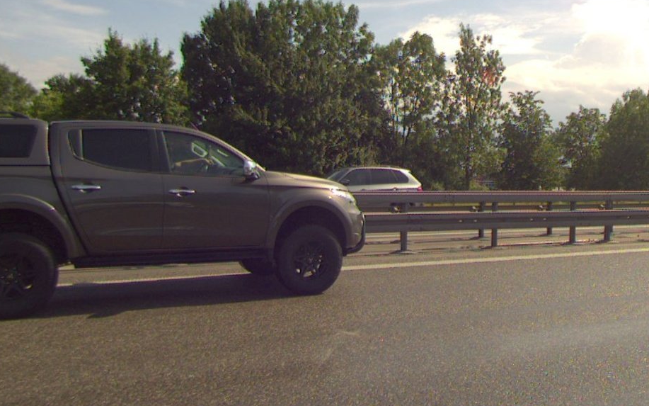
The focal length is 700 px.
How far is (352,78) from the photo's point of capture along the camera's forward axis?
4113cm

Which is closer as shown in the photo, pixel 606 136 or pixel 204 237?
pixel 204 237

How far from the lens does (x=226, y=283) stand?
8.54m

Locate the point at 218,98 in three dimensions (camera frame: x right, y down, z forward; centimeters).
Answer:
(-582, -563, 3953)

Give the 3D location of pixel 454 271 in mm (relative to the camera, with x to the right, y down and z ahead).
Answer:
(1778, 904, 9451)

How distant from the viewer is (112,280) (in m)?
8.76

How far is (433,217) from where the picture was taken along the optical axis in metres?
12.3

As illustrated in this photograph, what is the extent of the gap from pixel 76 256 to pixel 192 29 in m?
38.1

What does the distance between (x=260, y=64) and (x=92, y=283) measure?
29.8 meters

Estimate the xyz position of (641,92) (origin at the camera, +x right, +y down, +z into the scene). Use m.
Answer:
(23.71, -7.92, 49.57)

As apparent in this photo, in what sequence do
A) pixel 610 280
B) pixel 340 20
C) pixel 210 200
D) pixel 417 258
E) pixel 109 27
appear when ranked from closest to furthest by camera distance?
pixel 210 200
pixel 610 280
pixel 417 258
pixel 109 27
pixel 340 20

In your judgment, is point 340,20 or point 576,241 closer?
point 576,241

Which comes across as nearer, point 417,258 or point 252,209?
point 252,209

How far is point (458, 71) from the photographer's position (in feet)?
142

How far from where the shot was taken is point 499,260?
10.5 metres

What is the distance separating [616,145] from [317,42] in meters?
25.5

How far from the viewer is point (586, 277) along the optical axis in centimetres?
917

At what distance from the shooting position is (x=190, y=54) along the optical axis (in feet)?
135

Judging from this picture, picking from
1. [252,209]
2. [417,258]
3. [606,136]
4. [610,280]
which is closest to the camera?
[252,209]

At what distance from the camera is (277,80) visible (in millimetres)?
37368

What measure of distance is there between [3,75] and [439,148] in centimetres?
4428

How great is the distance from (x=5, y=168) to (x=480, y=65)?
3948 centimetres

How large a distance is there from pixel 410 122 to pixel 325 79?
6.63m
